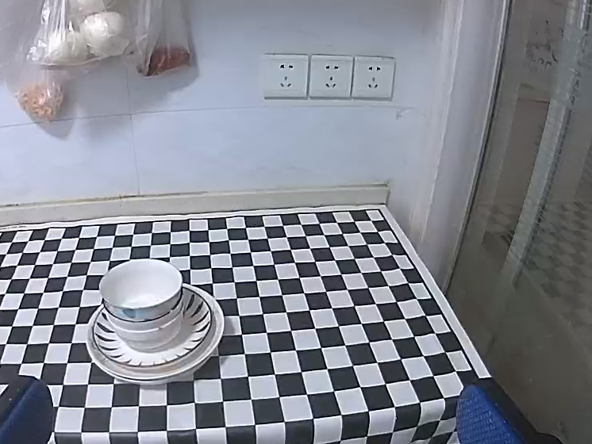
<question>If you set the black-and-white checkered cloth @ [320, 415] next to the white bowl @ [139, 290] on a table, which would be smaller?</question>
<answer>white bowl</answer>
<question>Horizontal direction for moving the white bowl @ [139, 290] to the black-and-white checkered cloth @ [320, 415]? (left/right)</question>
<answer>right</answer>
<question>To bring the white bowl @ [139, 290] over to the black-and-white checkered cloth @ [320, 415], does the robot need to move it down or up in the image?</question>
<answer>down</answer>
